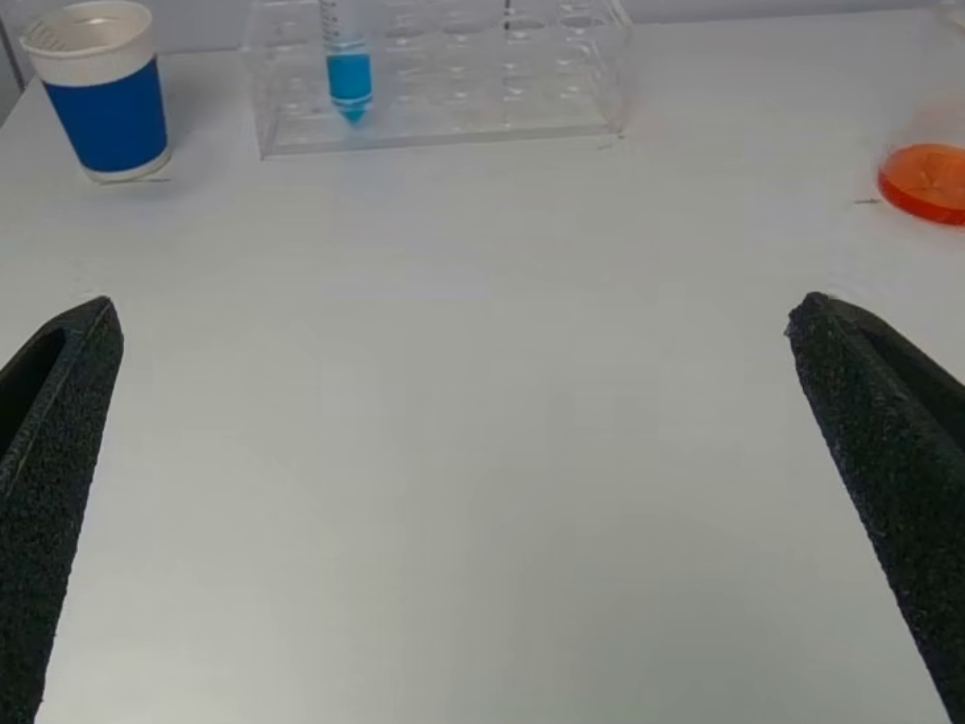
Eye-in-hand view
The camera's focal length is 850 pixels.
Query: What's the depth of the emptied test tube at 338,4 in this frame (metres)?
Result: about 0.543m
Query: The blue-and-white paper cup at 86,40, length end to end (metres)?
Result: about 0.116m
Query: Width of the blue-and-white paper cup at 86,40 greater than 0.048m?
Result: yes
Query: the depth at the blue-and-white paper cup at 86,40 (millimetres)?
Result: about 543mm
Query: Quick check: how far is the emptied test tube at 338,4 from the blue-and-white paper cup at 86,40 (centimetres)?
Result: about 16.3cm
